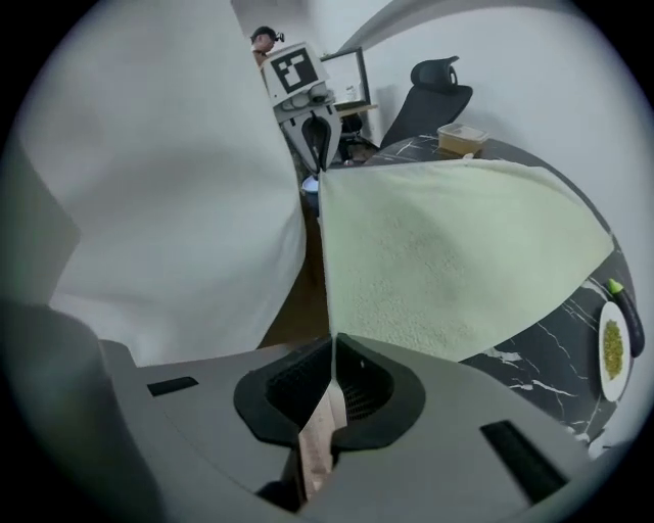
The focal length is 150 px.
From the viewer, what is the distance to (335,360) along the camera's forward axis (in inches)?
3.88

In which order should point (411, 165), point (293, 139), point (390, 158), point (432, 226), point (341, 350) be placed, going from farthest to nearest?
point (390, 158), point (411, 165), point (293, 139), point (432, 226), point (341, 350)

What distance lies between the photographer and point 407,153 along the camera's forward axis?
324 mm

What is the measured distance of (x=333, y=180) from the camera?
0.241 meters

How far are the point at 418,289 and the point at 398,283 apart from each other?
2.2 cm

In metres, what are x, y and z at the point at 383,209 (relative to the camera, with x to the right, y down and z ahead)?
(0.071, -0.068, 0.197)

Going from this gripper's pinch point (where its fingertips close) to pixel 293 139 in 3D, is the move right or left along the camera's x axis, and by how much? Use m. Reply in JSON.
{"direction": "left", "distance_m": 0.055}

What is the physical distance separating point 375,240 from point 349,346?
0.117 meters

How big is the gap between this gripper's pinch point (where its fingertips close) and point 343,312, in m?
0.031

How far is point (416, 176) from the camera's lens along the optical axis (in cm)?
24.0

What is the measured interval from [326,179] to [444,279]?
229 mm

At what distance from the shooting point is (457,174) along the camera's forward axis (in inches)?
9.11

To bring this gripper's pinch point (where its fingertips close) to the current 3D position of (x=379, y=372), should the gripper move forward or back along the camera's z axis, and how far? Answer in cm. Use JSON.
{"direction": "back", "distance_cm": 4.3}

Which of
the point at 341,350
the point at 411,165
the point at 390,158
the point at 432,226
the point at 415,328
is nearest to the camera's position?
the point at 341,350

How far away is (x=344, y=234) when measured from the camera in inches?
6.94

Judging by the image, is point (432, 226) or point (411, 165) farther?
point (411, 165)

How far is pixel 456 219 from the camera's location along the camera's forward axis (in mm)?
176

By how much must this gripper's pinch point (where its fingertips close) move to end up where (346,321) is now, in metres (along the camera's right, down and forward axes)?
(0.020, 0.000, 0.021)

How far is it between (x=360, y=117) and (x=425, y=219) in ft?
8.428

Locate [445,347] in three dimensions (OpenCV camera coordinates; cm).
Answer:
(10.2, 7.9, 11.0)

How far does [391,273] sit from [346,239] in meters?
0.061

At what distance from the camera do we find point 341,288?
141 millimetres

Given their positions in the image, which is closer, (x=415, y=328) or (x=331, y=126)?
(x=415, y=328)

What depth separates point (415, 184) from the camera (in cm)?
23.0

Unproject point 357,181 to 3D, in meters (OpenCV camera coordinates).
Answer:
(0.042, -0.130, 0.235)

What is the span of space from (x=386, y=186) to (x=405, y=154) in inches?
7.88

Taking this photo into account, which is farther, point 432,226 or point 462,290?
point 432,226
